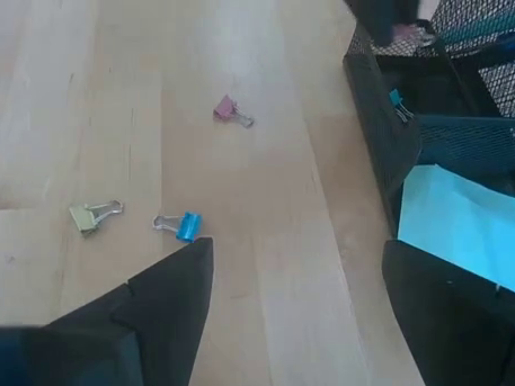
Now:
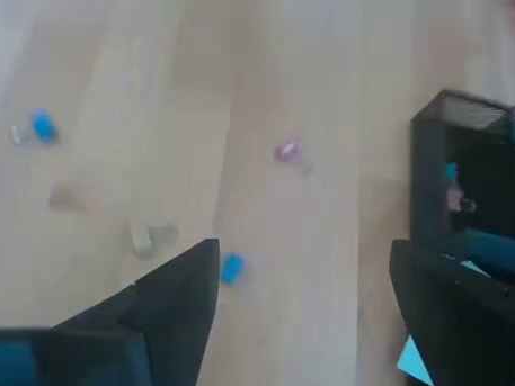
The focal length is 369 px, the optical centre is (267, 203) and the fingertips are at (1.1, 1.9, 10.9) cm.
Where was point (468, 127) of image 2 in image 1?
[398, 55]
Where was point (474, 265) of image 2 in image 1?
[443, 168]
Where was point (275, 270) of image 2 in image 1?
[234, 220]
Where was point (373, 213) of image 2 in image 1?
[328, 147]
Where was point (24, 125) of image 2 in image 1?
out of view
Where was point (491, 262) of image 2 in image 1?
[458, 161]
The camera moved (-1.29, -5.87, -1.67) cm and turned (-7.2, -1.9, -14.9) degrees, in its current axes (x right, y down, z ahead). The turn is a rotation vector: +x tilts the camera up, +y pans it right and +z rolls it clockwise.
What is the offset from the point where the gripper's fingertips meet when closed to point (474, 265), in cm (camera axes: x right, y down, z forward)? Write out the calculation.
Match in image 1: (443, 168)
Lens distortion: small
Corrected for the turn = (443, 168) rotated by (7.2, 1.9, 14.9) degrees = (470, 170)
Parallax in y = 170 − 265 = -95 px
Pixels from centre = 170 − 203 = -33 px
Depth = (focal length × move down − pixels from centre × move ahead) ÷ parallax = (369 × (-5.87) − (-33) × (-1.67)) ÷ (-95) = (-2166.03 − 55.11) ÷ (-95) = -2221.14 ÷ (-95) = 23.4 cm
Right of the camera ≈ 13.3 cm
Down from the camera ≈ 4.0 cm
From the fingertips = (right, down, depth) − fingertips = (13.3, 4.0, 23.4) − (1.1, 1.9, 10.9) = (12.2, 2.1, 12.5) cm
Is that point where the fingertips would close? no
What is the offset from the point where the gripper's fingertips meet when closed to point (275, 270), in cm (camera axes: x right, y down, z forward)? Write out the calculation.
Match in image 1: (234, 220)
Lens distortion: small
Corrected for the turn = (234, 220) rotated by (7.2, 1.9, 14.9) degrees = (249, 167)
Parallax in y = 167 − 270 = -103 px
Pixels from centre = 167 − 203 = -36 px
Depth = (focal length × move down − pixels from centre × move ahead) ÷ parallax = (369 × (-5.87) − (-36) × (-1.67)) ÷ (-103) = (-2166.03 − 60.12) ÷ (-103) = -2226.15 ÷ (-103) = 21.6 cm
Right of the camera = (x − centre x) × depth ÷ focal length = (275 − 267) × 21.6 ÷ 369 = 0.5 cm
Down from the camera = (y − centre y) × depth ÷ focal length = (270 − 203) × 21.6 ÷ 369 = 3.9 cm
From the fingertips = (right, down, depth) − fingertips = (0.5, 3.9, 21.6) − (1.1, 1.9, 10.9) = (-0.6, 2.0, 10.7) cm
Is that point where the fingertips would close? no
